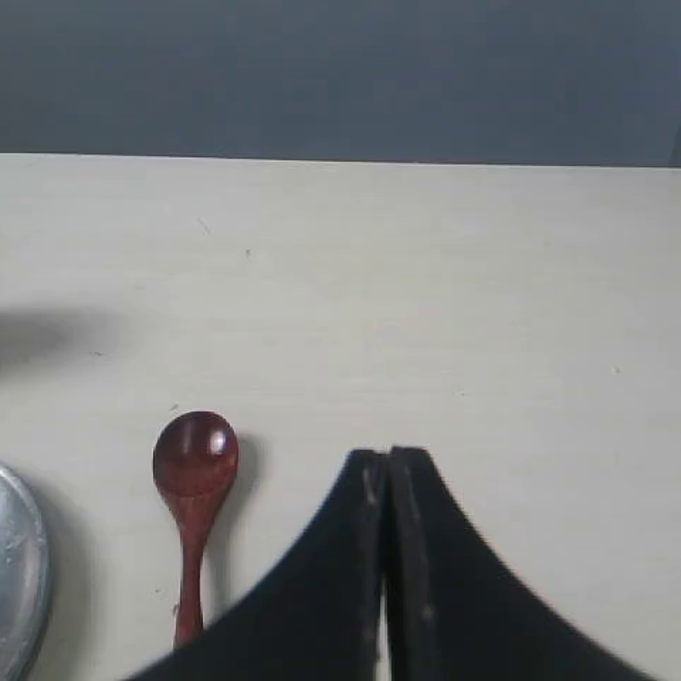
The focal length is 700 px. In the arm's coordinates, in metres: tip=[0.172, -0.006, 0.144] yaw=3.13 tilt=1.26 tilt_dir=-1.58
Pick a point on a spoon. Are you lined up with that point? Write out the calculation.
Spoon: at (195, 495)
Spot straight below the gripper: below the picture
Gap right in the picture ≈ -0.085 m
Gap up in the picture ≈ 0.124 m
Picture right, in the arm's axes = (cos(yaw), sin(yaw)) = (cos(3.13), sin(3.13)) = (-1.000, 0.012)
Picture up, in the arm's axes = (-sin(yaw), cos(yaw)) = (-0.012, -1.000)
Move = gap right × picture right + gap up × picture up = -0.085 × (-1.000, 0.012) + 0.124 × (-0.012, -1.000) = (0.084, -0.125) m
New position = tip + move = (0.172, -0.006) + (0.084, -0.125) = (0.256, -0.131) m
Distance to move = √(0.084² + (-0.125)²) = 0.151 m
Lined up (within 0.02 m)? 0.151 ≥ 0.02, so no
